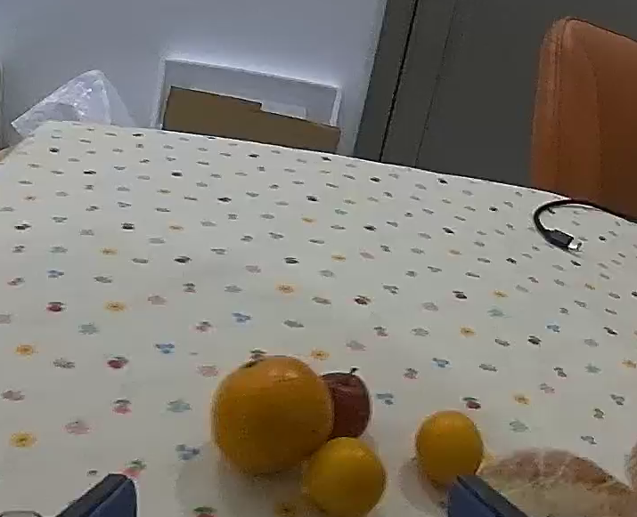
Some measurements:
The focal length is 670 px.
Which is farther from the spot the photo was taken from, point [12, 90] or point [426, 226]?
Point [12, 90].
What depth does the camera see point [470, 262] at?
Approximately 38.4 cm.
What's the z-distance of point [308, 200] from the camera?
Approximately 42.1 cm.
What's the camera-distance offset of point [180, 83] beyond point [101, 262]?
Approximately 133.4 cm.
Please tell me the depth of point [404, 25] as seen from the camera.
Approximately 158.4 cm.
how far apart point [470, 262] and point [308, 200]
Approximately 10.9 cm.
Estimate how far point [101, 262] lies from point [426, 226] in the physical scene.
Approximately 20.8 cm.
